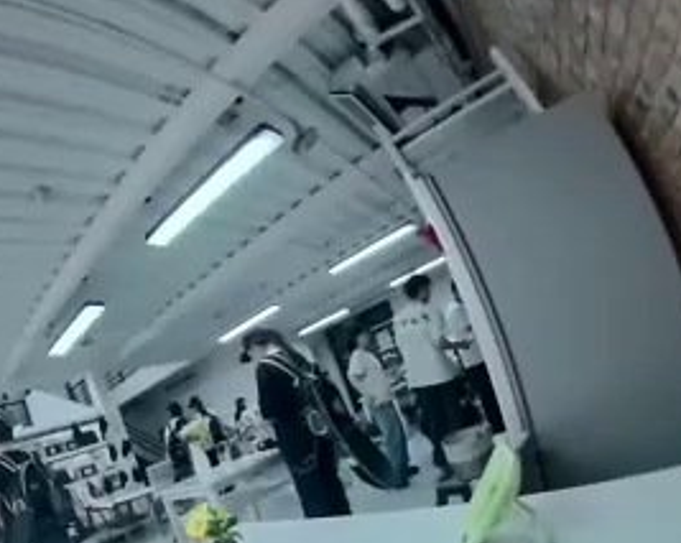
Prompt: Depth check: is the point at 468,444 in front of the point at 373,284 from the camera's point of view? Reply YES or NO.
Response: YES.

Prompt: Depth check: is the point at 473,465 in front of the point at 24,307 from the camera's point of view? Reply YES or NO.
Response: YES.

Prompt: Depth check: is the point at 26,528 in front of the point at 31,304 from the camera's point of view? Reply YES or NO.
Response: YES.

